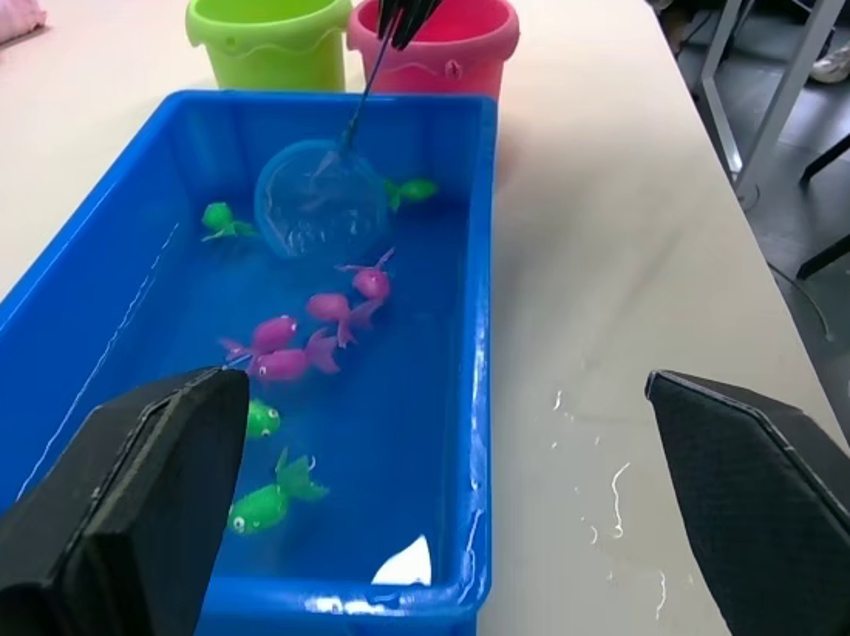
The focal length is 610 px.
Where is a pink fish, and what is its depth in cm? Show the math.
Position in the image: (289, 363)
Edges: (251, 365), (333, 350)
Span in pixels = √((333 - 251)² + (365 - 350)²) = 83 px
Physical span ≈ 3.8 cm
Distance = focal length × physical span / span in pixels = 610 × 3.8 / 83 = 27.9 cm
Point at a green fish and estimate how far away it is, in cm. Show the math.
Position in the image: (421, 189)
Edges: (388, 196), (435, 193)
Span in pixels = √((435 - 388)² + (196 - 193)²) = 47 px
Physical span ≈ 2.8 cm
Distance = focal length × physical span / span in pixels = 610 × 2.8 / 47 = 36.3 cm
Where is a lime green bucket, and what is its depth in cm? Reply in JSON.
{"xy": [272, 37], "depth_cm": 39.6}
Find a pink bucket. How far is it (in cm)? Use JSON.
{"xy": [458, 53], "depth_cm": 36.7}
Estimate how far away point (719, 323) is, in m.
0.322
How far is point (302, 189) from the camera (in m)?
0.350
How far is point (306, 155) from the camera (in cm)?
34.9
